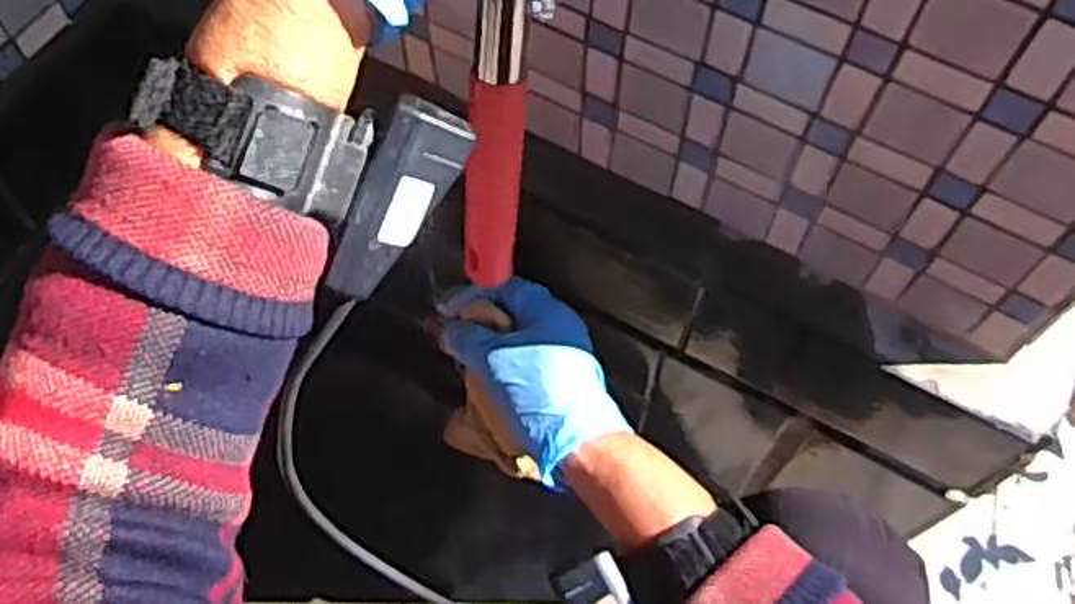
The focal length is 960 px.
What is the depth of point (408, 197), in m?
0.318
